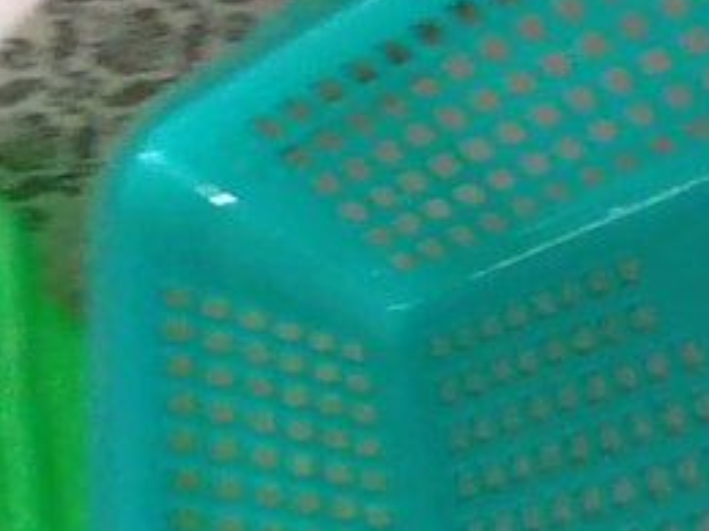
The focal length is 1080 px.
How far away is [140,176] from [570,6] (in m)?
0.121

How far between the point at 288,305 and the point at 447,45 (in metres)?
0.090

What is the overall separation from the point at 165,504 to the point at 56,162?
200mm

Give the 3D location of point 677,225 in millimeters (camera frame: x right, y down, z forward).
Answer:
(89, -11, 309)

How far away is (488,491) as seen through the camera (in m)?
0.311

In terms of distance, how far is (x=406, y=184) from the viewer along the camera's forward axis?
0.313 meters

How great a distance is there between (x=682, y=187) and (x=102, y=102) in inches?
8.38

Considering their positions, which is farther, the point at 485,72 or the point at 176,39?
the point at 176,39

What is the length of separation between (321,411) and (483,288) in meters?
0.065

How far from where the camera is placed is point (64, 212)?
437 millimetres

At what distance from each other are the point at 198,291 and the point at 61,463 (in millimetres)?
61

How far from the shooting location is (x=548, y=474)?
30.3 cm

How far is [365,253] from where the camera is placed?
12.99 inches

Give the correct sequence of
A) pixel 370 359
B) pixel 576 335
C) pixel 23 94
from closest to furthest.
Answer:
pixel 576 335 < pixel 370 359 < pixel 23 94

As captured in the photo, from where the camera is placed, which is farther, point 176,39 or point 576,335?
point 176,39

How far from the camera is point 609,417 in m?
0.299

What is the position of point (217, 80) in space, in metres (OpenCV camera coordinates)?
(-0.037, -0.050, 0.287)

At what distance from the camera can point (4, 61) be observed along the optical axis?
376 mm

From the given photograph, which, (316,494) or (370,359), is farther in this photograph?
(370,359)

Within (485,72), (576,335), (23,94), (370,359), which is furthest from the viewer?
(23,94)

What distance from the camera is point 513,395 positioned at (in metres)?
0.318

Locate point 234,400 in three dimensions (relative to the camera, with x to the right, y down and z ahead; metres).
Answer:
(-0.033, 0.036, 0.289)

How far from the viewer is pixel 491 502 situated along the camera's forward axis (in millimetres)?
309
